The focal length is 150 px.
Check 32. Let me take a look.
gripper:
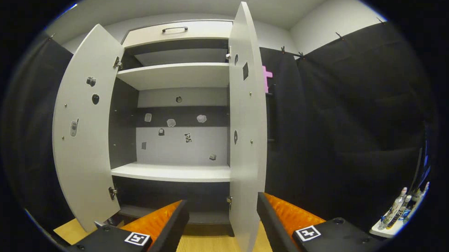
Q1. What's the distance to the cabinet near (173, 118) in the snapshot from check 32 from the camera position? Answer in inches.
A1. About 30.1 inches

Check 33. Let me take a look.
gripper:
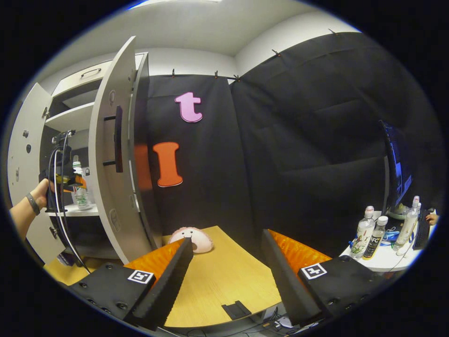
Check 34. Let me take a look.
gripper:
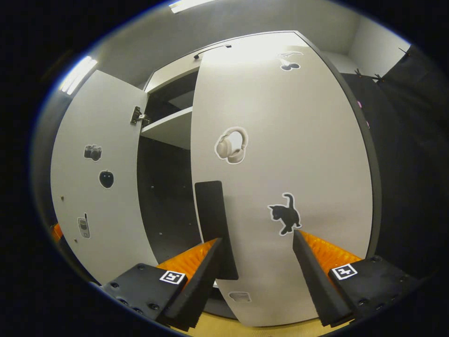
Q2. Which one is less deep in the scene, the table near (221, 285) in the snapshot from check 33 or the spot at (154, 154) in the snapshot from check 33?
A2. The table near (221, 285) in the snapshot from check 33

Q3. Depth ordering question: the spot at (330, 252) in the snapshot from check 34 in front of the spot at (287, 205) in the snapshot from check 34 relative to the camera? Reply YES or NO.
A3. YES

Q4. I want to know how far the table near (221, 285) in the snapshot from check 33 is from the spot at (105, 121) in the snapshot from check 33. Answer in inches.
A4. About 24.9 inches

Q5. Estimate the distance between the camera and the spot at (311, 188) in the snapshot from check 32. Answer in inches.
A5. About 35.4 inches

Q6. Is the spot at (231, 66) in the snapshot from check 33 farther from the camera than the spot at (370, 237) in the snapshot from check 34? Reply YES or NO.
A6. YES

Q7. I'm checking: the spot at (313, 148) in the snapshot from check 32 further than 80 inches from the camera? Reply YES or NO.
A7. NO

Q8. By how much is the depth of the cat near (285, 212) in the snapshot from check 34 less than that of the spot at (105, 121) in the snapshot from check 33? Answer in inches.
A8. 2.1 inches

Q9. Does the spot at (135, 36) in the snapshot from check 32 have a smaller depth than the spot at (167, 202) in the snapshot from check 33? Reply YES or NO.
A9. YES

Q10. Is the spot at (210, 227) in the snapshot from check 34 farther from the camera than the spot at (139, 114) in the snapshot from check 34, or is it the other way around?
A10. The spot at (139, 114) in the snapshot from check 34

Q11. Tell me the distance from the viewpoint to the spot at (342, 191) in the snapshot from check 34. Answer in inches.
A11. About 5.6 inches

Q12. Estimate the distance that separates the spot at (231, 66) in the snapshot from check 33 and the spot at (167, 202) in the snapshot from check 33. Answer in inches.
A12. About 83.3 inches

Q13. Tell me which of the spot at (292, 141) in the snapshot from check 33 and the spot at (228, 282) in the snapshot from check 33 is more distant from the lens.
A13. The spot at (292, 141) in the snapshot from check 33

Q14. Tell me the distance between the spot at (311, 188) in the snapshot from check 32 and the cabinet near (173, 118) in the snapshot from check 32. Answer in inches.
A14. About 44.8 inches

